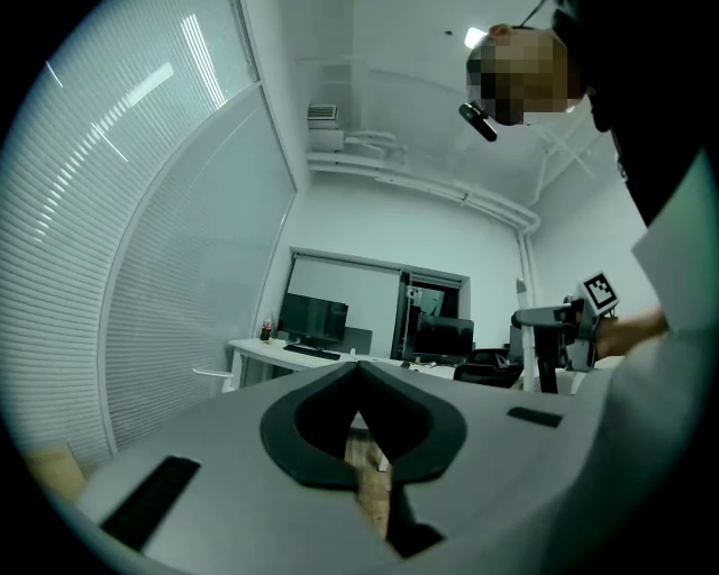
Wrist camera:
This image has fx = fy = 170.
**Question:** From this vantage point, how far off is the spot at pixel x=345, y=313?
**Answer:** About 1.48 m

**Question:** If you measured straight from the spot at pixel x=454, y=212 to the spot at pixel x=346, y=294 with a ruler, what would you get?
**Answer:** About 1.87 m

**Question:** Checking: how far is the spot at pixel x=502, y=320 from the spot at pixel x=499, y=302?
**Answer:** About 0.23 m

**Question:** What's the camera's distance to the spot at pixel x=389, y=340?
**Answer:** About 1.74 m

